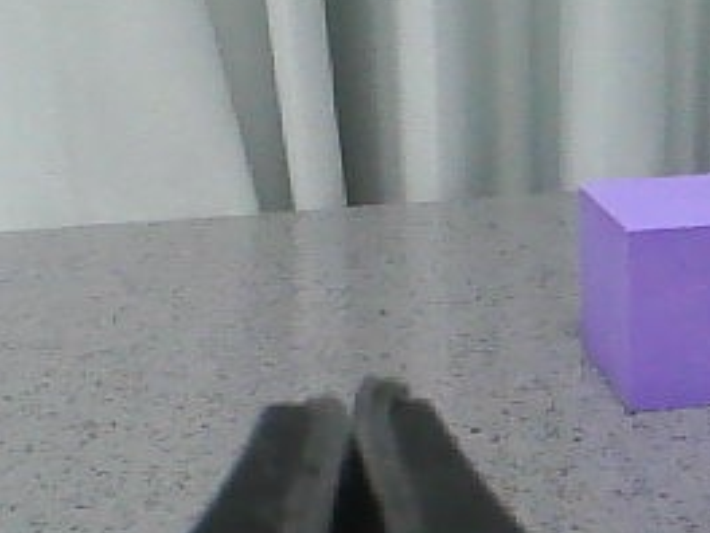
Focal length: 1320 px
The z-distance from the camera to pixel (549, 388) is 44.1 cm.
The actual distance between pixel (549, 388) and pixel (178, 477) is close to 12.7 cm.
In the depth comparison of pixel (108, 405) and pixel (73, 211), the closer one is pixel (108, 405).
Comparing pixel (178, 477) with pixel (189, 351), the nearer to the camera is pixel (178, 477).
